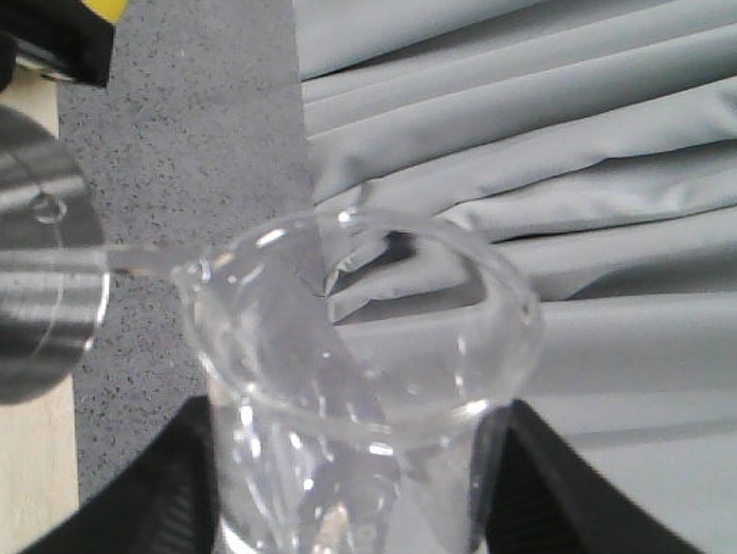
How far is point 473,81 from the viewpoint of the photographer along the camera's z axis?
587 mm

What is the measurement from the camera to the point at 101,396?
1.145 feet

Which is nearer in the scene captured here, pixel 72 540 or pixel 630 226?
pixel 72 540

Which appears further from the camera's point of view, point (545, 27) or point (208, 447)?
point (545, 27)

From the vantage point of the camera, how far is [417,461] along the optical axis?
80 mm

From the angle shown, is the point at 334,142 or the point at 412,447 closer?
the point at 412,447

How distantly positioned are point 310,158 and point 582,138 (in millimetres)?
239

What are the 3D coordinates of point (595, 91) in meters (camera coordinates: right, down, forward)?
(0.178, -0.145, 0.550)

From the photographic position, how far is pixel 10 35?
14.5 cm

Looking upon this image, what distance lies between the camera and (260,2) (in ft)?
1.940

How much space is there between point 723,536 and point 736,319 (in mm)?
161

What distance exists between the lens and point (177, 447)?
96 mm

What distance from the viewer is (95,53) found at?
0.591 feet

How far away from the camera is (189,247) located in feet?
1.445

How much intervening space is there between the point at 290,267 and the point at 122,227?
296 mm

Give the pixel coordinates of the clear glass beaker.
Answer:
(359,362)

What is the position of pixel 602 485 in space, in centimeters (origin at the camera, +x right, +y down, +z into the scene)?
(2.9, 2.6, 9.0)

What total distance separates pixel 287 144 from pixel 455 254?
45.6 cm
